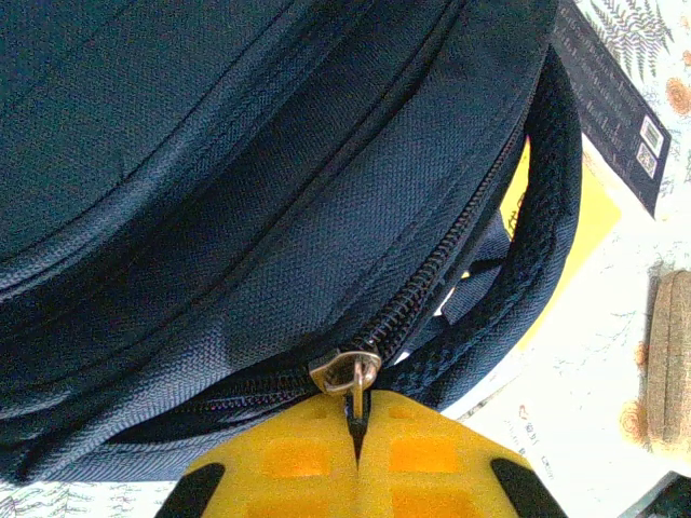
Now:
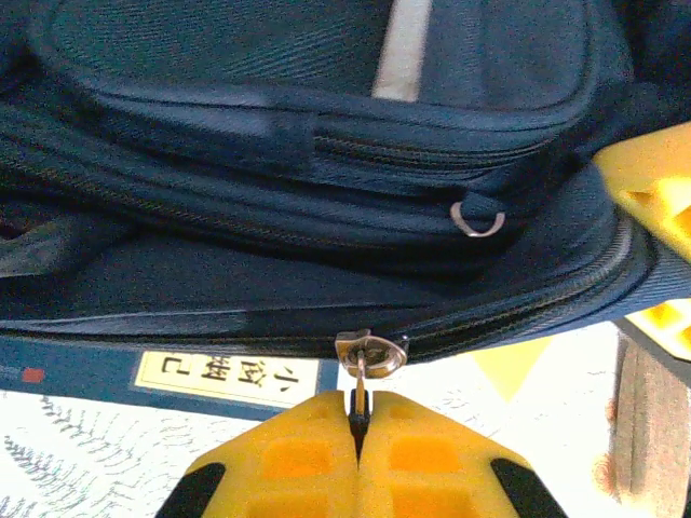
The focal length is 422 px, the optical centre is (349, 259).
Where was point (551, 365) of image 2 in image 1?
[571, 307]
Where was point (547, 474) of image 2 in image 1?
[569, 425]
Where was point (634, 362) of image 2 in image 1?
[668, 298]
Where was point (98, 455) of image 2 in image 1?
hidden
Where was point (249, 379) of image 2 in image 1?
hidden
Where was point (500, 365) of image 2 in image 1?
hidden
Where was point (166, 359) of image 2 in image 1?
hidden
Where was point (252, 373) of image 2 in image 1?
hidden
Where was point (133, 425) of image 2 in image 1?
hidden
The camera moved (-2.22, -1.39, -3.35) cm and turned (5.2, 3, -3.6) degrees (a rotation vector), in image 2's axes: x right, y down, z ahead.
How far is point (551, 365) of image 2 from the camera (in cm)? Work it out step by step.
Same point in image 1: (571, 307)
Lens distortion: small
With the camera's turn undone = (571, 307) rotated by (-5.2, -3, 3.6) degrees = (542, 358)
Parallax in x = 542 − 551 = -9 px, too small to triangulate
Depth ≈ 35.2 cm
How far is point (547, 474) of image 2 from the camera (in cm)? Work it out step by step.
Same point in image 1: (569, 425)
Lens distortion: small
With the camera's turn undone = (569, 425) rotated by (-5.2, -3, 3.6) degrees = (538, 479)
Parallax in x = 538 − 547 = -9 px, too small to triangulate
Depth ≈ 32.7 cm
